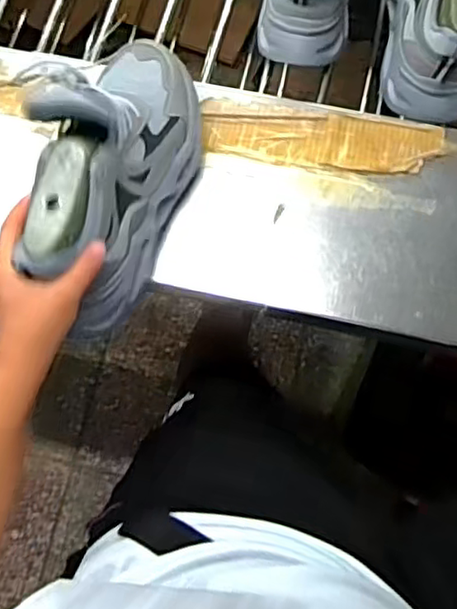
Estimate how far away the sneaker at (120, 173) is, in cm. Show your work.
Opposite edges: (115, 53), (109, 333)
Actual size parallel to the image plane ≈ 25.5 cm
Size in pixels = sqrt((115 - 109)^2 + (333 - 53)^2) = 280 px
Focal length ≈ 660 px
Distance = focal length * actual size / size in pixels = 660 * 25.5 / 280 = 60.1 cm
